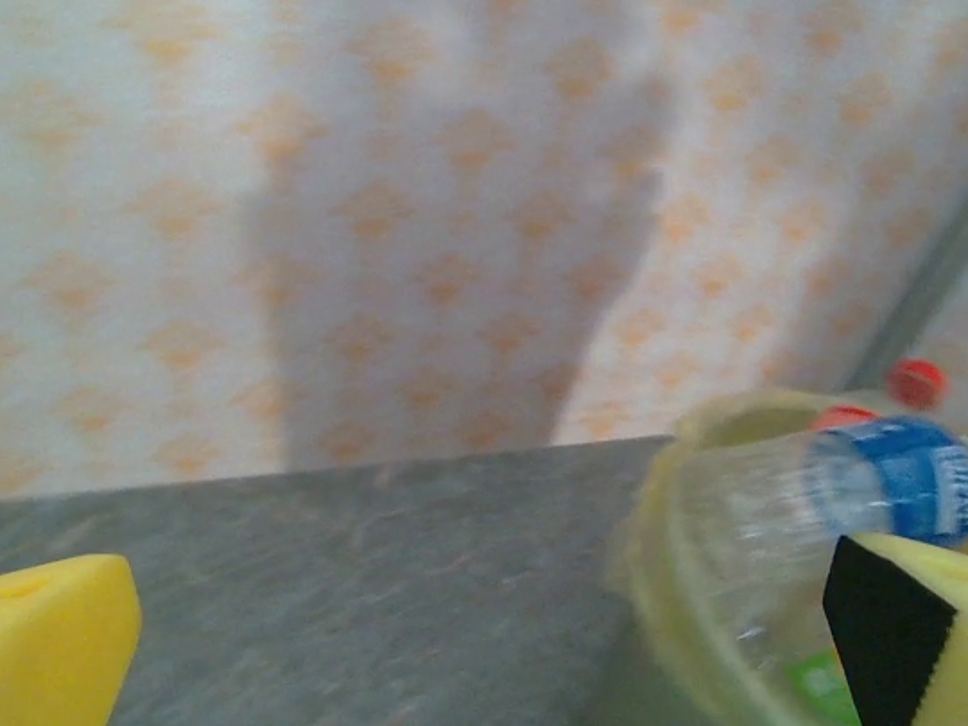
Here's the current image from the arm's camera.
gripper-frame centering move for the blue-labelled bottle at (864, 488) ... Right 17 centimeters, down 13 centimeters
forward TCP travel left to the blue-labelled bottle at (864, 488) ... 17 centimeters
